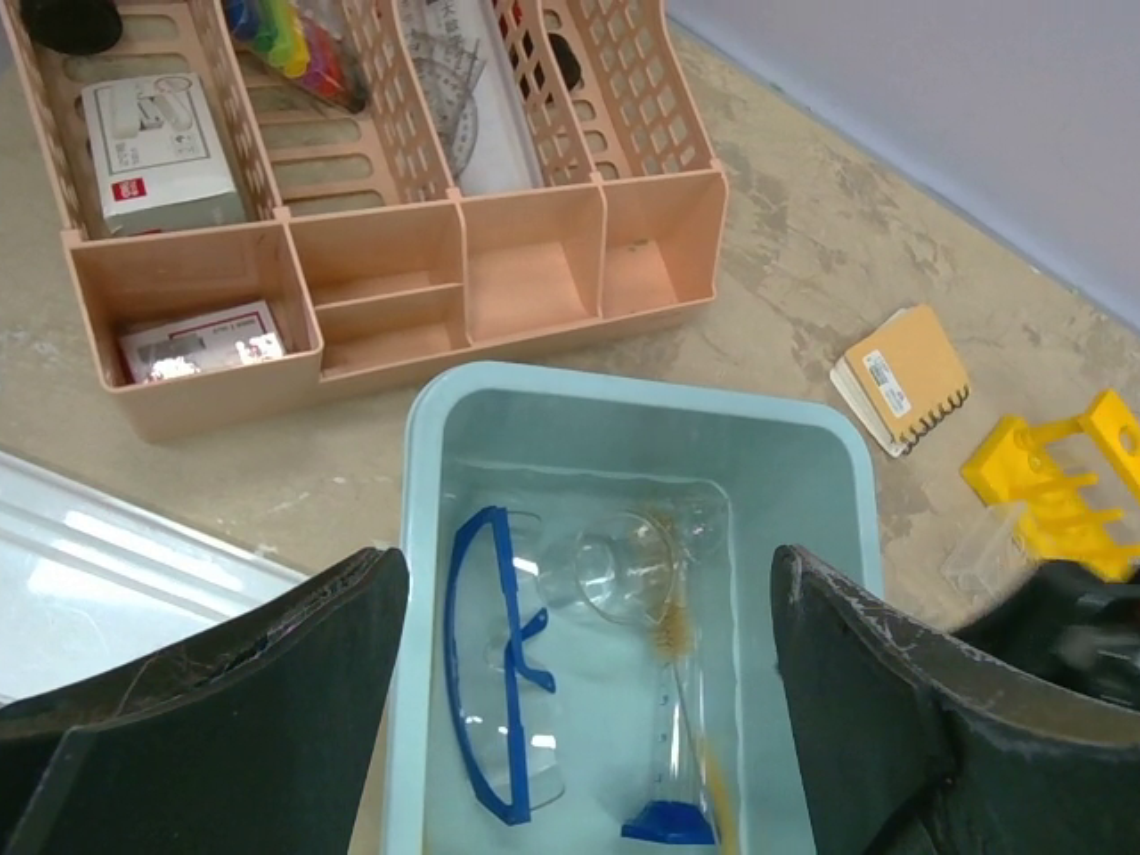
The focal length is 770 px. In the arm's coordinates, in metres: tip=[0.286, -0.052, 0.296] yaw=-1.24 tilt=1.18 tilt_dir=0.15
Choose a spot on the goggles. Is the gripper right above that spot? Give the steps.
Goggles: at (492, 677)
Spot straight below the gripper: (392, 633)
Gap right in the image ≈ 0.054 m
Gap up in the image ≈ -0.022 m
Image right, in the arm's axes = (cos(yaw), sin(yaw)) = (cos(-1.24), sin(-1.24)) = (0.325, -0.946)
Image up, in the arm's axes = (-sin(yaw), cos(yaw)) = (0.946, 0.325)
Move = gap right · image right + gap up · image up = 0.054 · (0.325, -0.946) + (-0.022) · (0.946, 0.325) = (-0.003, -0.058) m
Goal = tip + move = (0.286, -0.052) + (-0.003, -0.058) = (0.283, -0.110) m
Distance to move = √((-0.003)² + (-0.058)²) = 0.058 m
Lined up (within 0.02 m)? 0.058 ≥ 0.02, so no
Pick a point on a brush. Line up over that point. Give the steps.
Brush: at (681, 624)
Spot straight below the gripper: (392, 633)
Gap right in the image ≈ 0.152 m
Gap up in the image ≈ 0.007 m
Image right, in the arm's axes = (cos(yaw), sin(yaw)) = (cos(-1.24), sin(-1.24)) = (0.325, -0.946)
Image up, in the arm's axes = (-sin(yaw), cos(yaw)) = (0.946, 0.325)
Move = gap right · image right + gap up · image up = 0.152 · (0.325, -0.946) + 0.007 · (0.946, 0.325) = (0.056, -0.142) m
Goal = tip + move = (0.286, -0.052) + (0.056, -0.142) = (0.342, -0.194) m
Distance to move = √(0.056² + (-0.142)²) = 0.153 m
Lined up before the move (within 0.02 m)? 0.153 ≥ 0.02, so no
